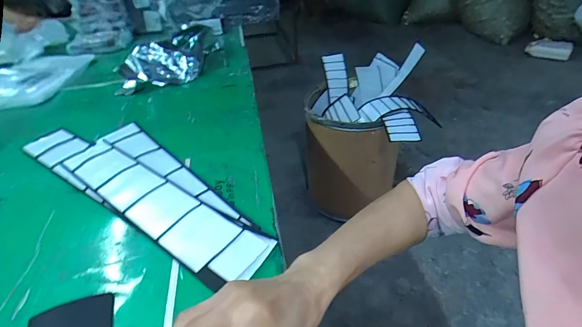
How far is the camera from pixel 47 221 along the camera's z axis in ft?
1.822

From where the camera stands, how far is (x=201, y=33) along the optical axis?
1.137 metres

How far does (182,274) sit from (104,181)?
0.287 m

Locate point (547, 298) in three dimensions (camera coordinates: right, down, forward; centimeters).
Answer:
(16.0, 8.4, 20.2)

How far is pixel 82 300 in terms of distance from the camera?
430mm

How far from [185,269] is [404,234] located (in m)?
0.299

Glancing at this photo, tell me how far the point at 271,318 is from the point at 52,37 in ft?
5.635

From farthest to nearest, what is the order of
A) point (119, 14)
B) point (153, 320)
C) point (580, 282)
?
point (119, 14) → point (153, 320) → point (580, 282)

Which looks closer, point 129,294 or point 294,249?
point 129,294

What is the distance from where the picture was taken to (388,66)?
1243 millimetres

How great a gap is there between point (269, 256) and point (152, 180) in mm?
282

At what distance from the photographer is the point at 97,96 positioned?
0.926m

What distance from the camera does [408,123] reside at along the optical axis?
1.057m

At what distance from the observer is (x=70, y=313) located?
41.9 cm

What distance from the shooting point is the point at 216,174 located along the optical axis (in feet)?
2.082

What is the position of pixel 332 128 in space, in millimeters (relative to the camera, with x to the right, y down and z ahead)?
(142, -118, 1108)

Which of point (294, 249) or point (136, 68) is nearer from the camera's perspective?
point (136, 68)

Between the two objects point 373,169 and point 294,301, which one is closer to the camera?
point 294,301

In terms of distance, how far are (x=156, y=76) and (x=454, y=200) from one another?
0.904 meters

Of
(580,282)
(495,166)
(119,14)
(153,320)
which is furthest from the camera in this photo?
(119,14)

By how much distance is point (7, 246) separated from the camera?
0.517 m

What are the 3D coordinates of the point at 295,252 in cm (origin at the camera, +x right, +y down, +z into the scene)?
(1.9, 35.7, 130.6)

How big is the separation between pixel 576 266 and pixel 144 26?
154.5 centimetres
